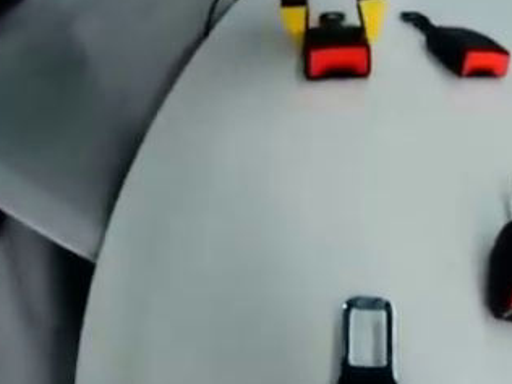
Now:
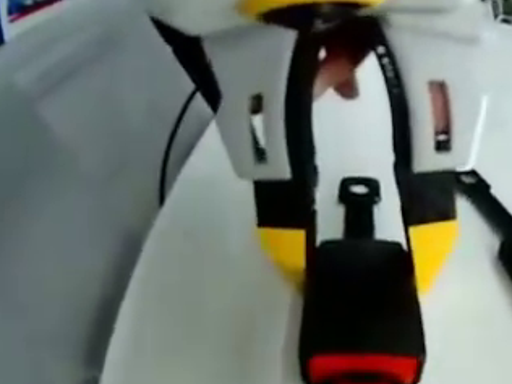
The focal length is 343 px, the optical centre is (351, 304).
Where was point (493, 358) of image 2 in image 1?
[416, 79]
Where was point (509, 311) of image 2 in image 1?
[430, 65]
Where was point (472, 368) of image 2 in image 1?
[400, 80]
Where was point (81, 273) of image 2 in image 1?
[151, 67]
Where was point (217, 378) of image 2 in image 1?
[244, 89]
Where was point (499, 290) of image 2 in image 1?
[425, 57]
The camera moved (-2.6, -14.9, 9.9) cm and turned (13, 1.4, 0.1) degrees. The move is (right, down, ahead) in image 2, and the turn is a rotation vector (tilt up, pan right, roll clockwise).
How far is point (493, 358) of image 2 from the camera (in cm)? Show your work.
Same point in image 1: (416, 79)
Lens distortion: too large to triangulate
Estimated depth ≈ 15.9 cm
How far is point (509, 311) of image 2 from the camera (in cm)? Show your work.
Same point in image 1: (430, 65)
Lens distortion: too large to triangulate
Estimated depth ≈ 17.5 cm
